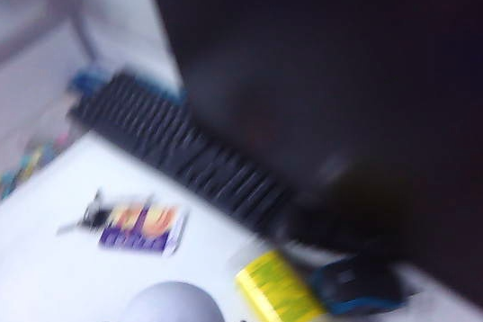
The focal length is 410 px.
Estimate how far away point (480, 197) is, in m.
0.263
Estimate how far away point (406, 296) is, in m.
0.425
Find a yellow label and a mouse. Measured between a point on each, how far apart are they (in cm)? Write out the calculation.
Yellow label: pixel (280, 298), depth ≈ 40.8 cm
Mouse: pixel (358, 284), depth ≈ 41.5 cm
Difference in the image plane ≈ 8.1 cm
Depth difference = 41.5 - 40.8 = 0.7 cm
Total distance = √(difference in the image plane² + depth difference²) = √(8.1² + 0.7²) = 8.1 cm
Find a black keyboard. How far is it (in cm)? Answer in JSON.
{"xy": [130, 111], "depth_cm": 69.0}
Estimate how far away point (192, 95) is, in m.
0.474
